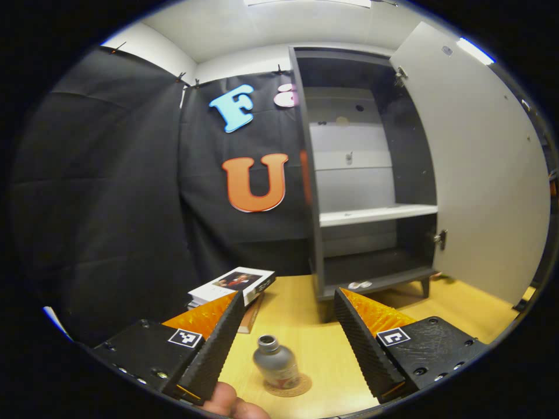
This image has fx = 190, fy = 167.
How far apart are the grey cabinet at (364,174) and the point at (321,326) in real space, point to point?
A) 263.6 centimeters
B) 123.4 centimeters
C) 57.8 centimeters
D) 563.2 centimeters

C

Give the depth of the grey cabinet at (364,174) relative to the camera.
A) 61.4 centimeters
B) 33.9 centimeters
C) 10.3 centimeters
D) 18.7 centimeters

A

The point at (191,338) — depth?
A) 10.1 centimeters
B) 4.0 centimeters
C) 6.4 centimeters

C

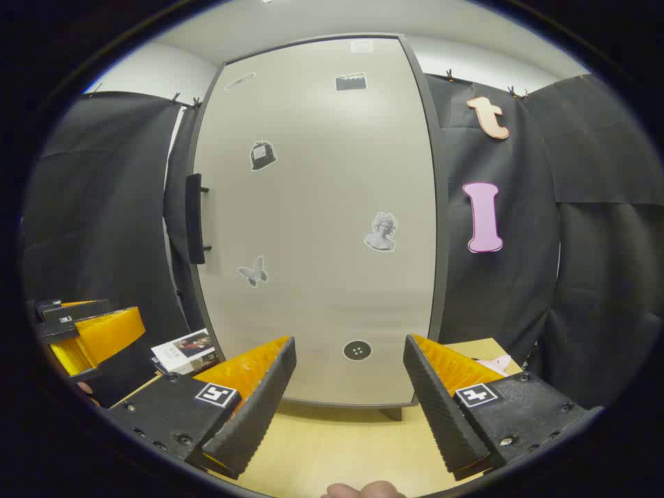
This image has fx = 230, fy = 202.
How far apart are the handle at (195,218) and the point at (175,359) in real space, point to point?
A) 51.2 centimeters
B) 83.3 centimeters
C) 135.5 centimeters

A

Give the depth of the point at (454,240) relative to the camera.
A) 19.5 centimeters
B) 75.2 centimeters
C) 9.9 centimeters
D) 38.3 centimeters

B

The point at (334,313) — depth?
A) 44.5 centimeters
B) 30.8 centimeters
C) 21.3 centimeters

B

